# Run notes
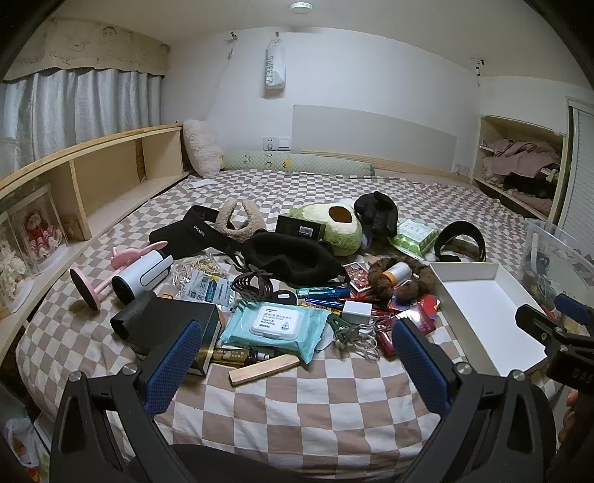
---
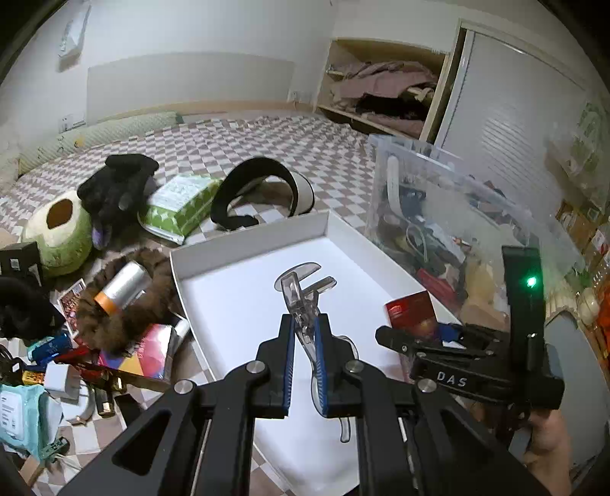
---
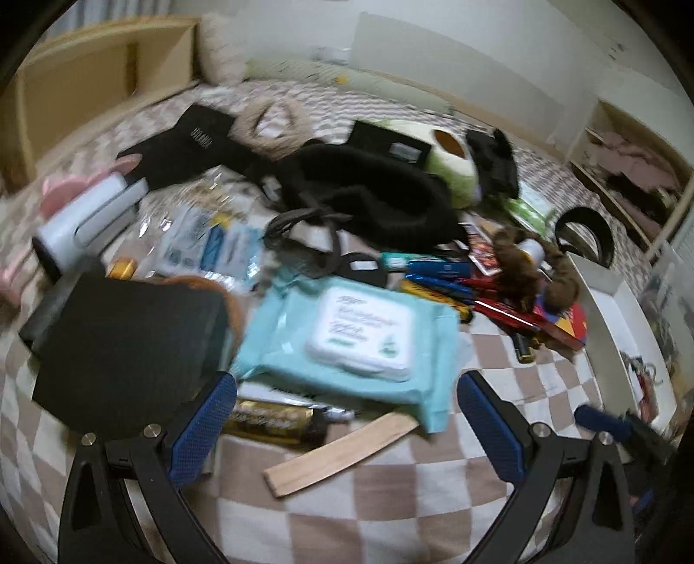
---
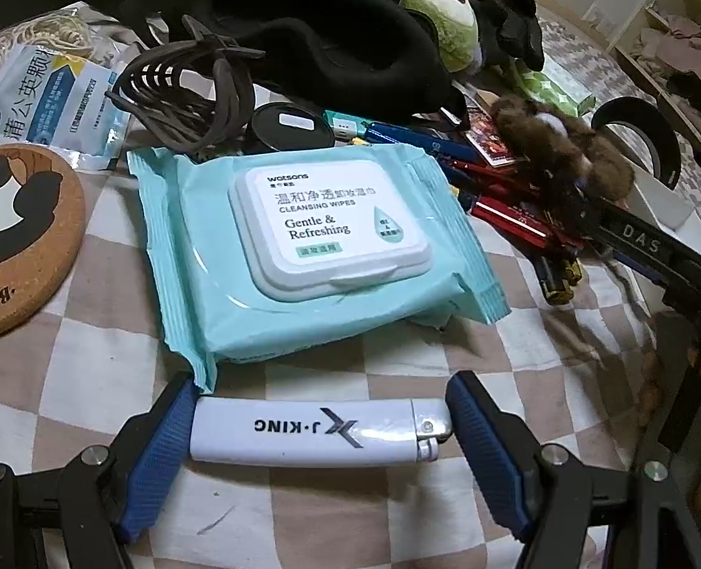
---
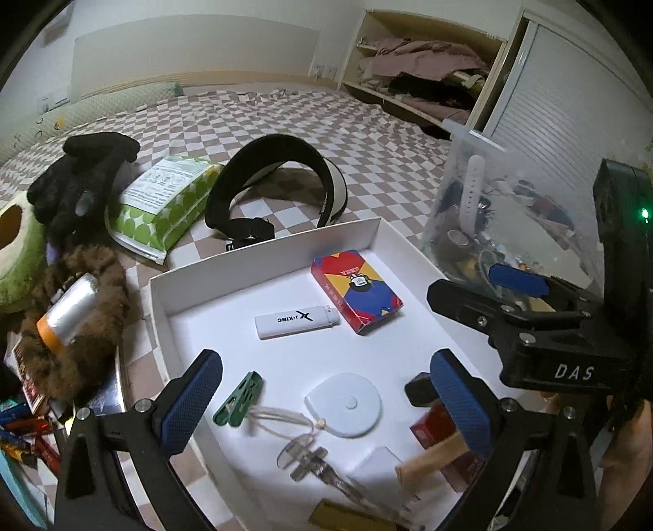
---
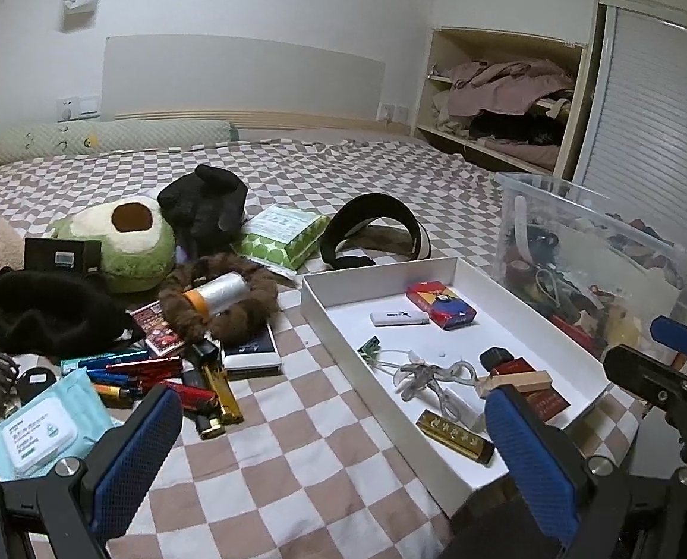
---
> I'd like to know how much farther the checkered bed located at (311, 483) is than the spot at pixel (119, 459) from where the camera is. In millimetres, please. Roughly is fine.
Around 186 millimetres, I think.
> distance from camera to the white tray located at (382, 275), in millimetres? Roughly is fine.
Depth: 501 millimetres.
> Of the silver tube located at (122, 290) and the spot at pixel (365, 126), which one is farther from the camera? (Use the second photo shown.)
The spot at pixel (365, 126) is further away.
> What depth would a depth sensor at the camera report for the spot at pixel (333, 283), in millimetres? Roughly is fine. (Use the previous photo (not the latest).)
Somewhere near 249 millimetres.
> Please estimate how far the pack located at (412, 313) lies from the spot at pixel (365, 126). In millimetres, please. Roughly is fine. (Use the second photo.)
1299 millimetres or so.
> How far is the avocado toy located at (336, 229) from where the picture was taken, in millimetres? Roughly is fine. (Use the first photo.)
About 505 millimetres from the camera.
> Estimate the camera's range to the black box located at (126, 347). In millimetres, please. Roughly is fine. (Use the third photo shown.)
Somewhere near 95 millimetres.
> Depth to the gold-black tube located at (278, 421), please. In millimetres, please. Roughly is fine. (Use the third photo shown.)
Depth: 136 millimetres.
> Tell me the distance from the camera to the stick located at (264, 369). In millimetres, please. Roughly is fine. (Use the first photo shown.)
272 millimetres or so.
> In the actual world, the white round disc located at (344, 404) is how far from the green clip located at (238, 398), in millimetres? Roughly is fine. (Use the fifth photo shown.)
About 78 millimetres, straight-line.
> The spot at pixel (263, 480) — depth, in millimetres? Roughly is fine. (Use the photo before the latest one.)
135 millimetres.
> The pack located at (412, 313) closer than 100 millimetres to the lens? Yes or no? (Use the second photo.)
No
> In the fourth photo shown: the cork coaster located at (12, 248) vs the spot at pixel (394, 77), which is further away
Probably the spot at pixel (394, 77).
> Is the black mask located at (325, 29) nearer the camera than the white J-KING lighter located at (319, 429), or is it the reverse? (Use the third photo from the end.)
The white J-KING lighter is closest.
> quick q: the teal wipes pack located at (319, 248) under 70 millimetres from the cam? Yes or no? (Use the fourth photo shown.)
No
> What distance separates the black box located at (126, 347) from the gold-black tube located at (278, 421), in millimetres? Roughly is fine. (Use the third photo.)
Close to 91 millimetres.
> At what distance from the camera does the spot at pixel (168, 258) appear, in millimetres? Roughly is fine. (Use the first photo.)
Estimated at 425 millimetres.
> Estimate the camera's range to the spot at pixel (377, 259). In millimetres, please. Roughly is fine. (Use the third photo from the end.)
I'd estimate 138 millimetres.
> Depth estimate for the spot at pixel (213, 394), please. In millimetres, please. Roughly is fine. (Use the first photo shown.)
Depth: 235 millimetres.
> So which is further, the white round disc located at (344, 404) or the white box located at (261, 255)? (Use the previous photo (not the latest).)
The white box is further away.
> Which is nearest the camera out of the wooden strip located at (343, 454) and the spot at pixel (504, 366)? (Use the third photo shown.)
The wooden strip located at (343, 454) is nearer the lens.
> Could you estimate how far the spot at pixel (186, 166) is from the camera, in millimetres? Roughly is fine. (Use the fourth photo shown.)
The camera is 133 millimetres from the spot at pixel (186, 166).
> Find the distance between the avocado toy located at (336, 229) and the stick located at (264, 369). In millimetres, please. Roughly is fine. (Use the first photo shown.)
Straight line: 339 millimetres.
